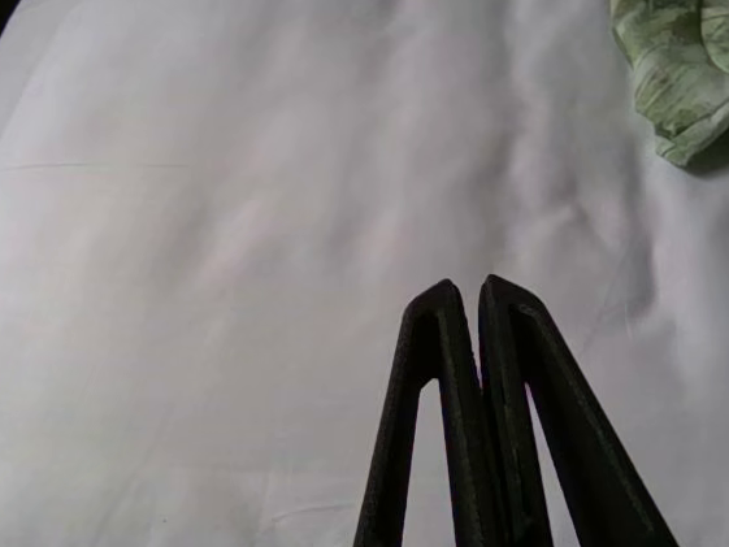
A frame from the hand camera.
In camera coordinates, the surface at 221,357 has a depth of 31.7 centimetres.
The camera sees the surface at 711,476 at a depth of 28.8 centimetres.
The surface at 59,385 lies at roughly 30.8 centimetres from the camera.
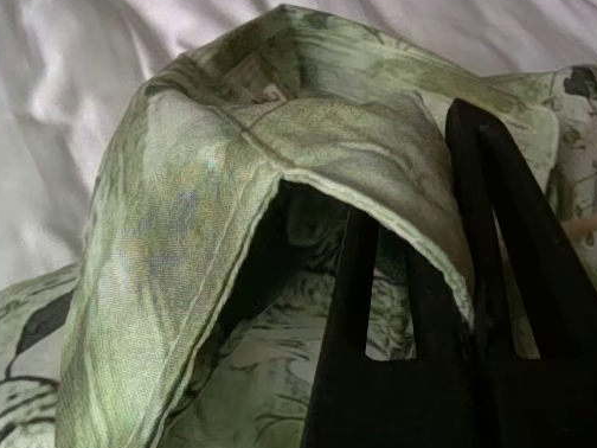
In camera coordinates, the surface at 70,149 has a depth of 34.0 centimetres.
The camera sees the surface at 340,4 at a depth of 40.7 centimetres.
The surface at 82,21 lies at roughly 37.2 centimetres from the camera.
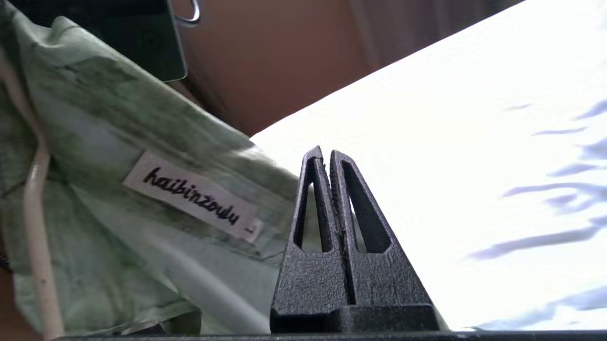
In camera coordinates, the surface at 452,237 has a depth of 33.2 centimetres.
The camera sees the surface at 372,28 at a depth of 117.6 centimetres.
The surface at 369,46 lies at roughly 122.3 centimetres from the camera.
